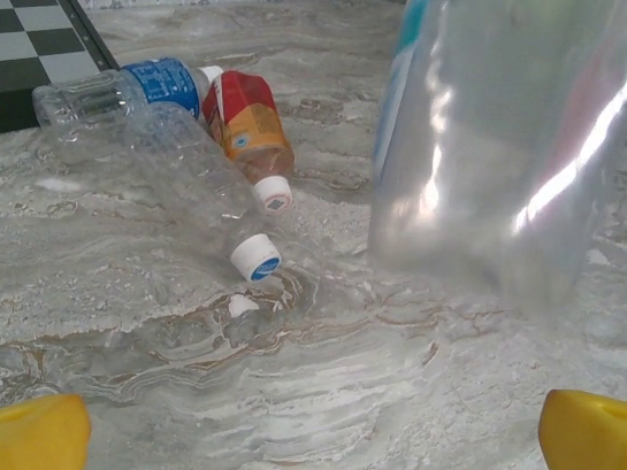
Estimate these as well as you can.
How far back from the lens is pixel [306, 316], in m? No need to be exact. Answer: 0.34 metres
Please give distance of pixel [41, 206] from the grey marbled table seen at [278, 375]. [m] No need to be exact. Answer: 0.22 metres
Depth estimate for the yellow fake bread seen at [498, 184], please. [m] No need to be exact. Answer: I don't see the yellow fake bread anywhere in the frame.
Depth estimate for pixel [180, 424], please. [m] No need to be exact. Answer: 0.27 metres
